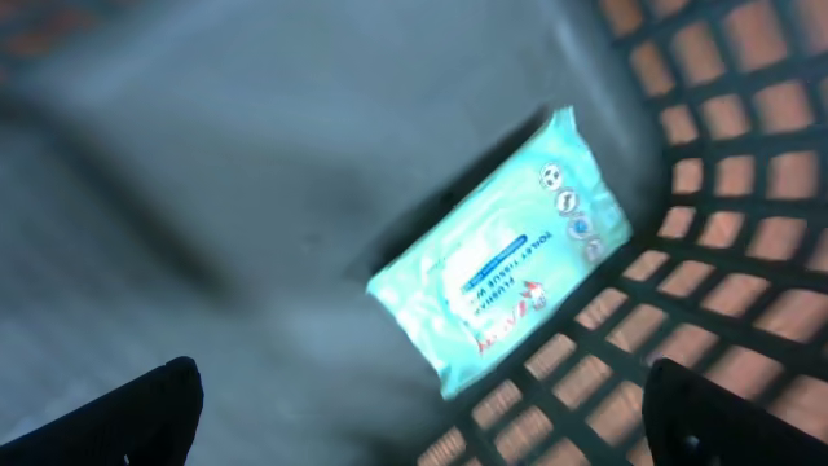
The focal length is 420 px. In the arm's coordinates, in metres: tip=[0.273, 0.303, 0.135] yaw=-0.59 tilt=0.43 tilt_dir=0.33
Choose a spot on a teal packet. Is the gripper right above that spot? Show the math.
Teal packet: pixel (481, 280)
Where the gripper would land: (349, 276)
Offset right in the picture: about 0.061 m
Offset up in the picture: about 0.000 m
Picture right, in the arm's axes = (cos(yaw), sin(yaw)) = (cos(-0.59), sin(-0.59)) = (0.831, -0.556)
Picture up, in the arm's axes = (-sin(yaw), cos(yaw)) = (0.556, 0.831)
Move = offset right * picture right + offset up * picture up = 0.061 * (0.831, -0.556) + 0.000 * (0.556, 0.831) = (0.051, -0.034) m
New position = tip + move = (0.273, 0.303) + (0.051, -0.034) = (0.324, 0.269) m
Distance to move = sqrt(0.051^2 + (-0.034)^2) = 0.061 m
Lined up (within 0.02 m)? 0.061 >= 0.02, so no
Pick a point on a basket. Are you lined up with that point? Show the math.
Basket: pixel (708, 298)
Where the gripper would land: (349, 276)
Offset right in the picture: about 0.150 m
Offset up in the picture: about -0.003 m
Picture right, in the arm's axes = (cos(yaw), sin(yaw)) = (cos(-0.59), sin(-0.59)) = (0.831, -0.556)
Picture up, in the arm's axes = (-sin(yaw), cos(yaw)) = (0.556, 0.831)
Move = offset right * picture right + offset up * picture up = 0.150 * (0.831, -0.556) + (-0.003) * (0.556, 0.831) = (0.123, -0.086) m
New position = tip + move = (0.273, 0.303) + (0.123, -0.086) = (0.396, 0.217) m
Distance to move = sqrt(0.123^2 + (-0.086)^2) = 0.150 m
Lined up (within 0.02 m)? 0.150 >= 0.02, so no
